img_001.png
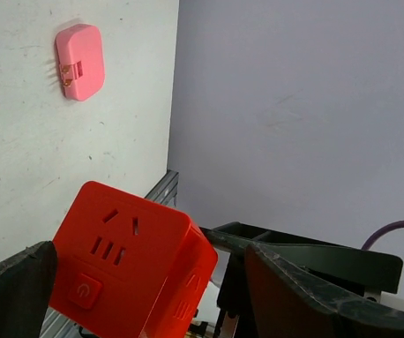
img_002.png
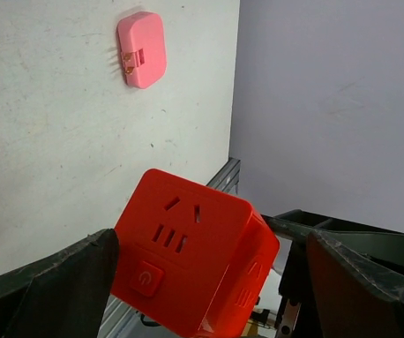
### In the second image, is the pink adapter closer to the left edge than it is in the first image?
no

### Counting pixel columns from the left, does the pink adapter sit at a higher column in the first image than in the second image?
no

